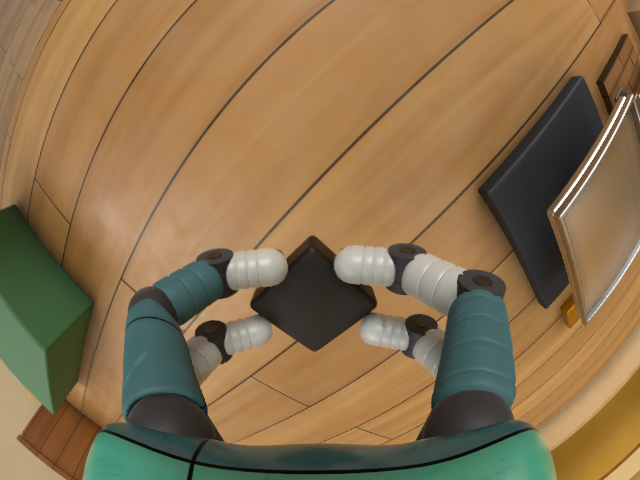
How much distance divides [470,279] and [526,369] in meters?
0.394

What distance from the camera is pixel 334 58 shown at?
0.515ft

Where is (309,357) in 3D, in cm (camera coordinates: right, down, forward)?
(-1.1, 12.1, 25.4)

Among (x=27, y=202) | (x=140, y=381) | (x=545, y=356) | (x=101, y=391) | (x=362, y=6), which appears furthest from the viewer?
(x=101, y=391)

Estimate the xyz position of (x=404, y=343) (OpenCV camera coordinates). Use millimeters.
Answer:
(39, 47, 111)

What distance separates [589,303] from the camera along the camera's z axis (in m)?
0.156

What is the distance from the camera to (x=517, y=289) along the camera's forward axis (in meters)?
0.230

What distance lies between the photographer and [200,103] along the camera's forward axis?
0.546ft

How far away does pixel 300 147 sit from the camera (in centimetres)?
18.1

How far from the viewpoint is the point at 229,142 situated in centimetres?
17.8

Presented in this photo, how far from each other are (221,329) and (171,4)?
0.248 metres

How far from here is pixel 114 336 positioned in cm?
25.4

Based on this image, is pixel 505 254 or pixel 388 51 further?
pixel 505 254

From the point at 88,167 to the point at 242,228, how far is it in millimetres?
174

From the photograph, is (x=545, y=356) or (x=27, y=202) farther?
(x=545, y=356)

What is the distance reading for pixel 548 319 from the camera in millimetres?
251

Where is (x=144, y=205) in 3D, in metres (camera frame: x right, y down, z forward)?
(-0.153, -0.030, 0.194)

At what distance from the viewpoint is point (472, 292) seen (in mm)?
69

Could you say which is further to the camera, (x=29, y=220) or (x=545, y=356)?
(x=545, y=356)

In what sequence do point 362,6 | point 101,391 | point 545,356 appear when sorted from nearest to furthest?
point 362,6, point 545,356, point 101,391

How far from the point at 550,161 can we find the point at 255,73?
0.254m

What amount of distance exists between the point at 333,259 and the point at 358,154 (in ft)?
0.320

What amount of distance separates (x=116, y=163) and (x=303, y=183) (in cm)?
17.1
